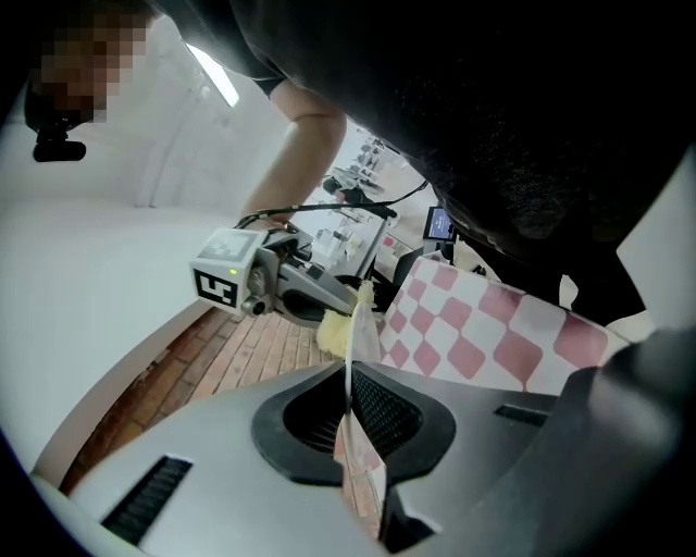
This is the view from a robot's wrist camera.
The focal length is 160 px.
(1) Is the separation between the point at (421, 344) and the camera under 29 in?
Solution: Yep.
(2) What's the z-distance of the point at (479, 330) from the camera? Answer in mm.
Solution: 280 mm.
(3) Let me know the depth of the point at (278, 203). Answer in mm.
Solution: 236 mm.
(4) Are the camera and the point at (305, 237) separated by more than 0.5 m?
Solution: Nope.
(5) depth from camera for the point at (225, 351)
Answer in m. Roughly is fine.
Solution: 0.49 m.
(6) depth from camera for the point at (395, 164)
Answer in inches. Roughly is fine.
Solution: 99 in.
